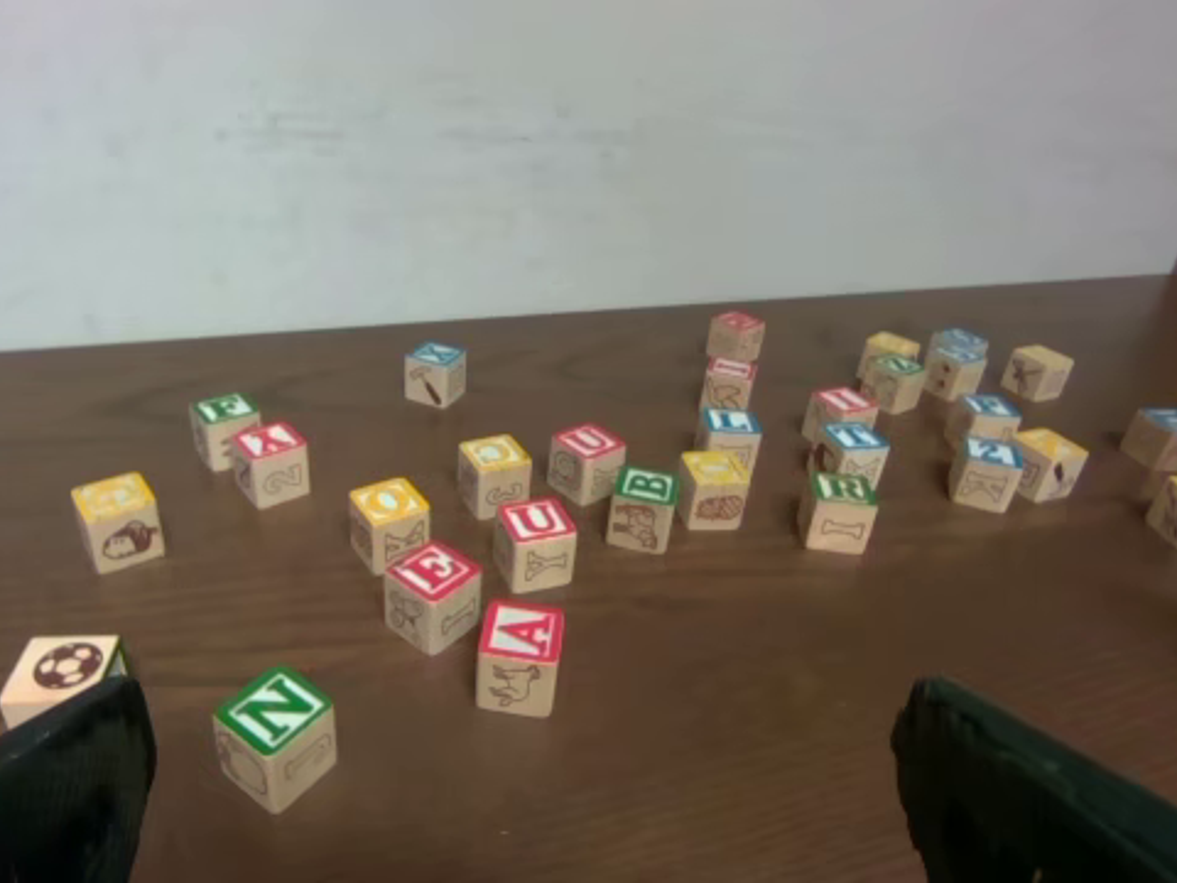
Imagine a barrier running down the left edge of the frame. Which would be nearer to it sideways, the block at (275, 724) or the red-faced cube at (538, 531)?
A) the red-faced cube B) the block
B

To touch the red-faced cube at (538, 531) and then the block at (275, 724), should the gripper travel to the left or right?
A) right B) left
B

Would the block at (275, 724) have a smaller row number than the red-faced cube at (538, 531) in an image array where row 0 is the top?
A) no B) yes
A

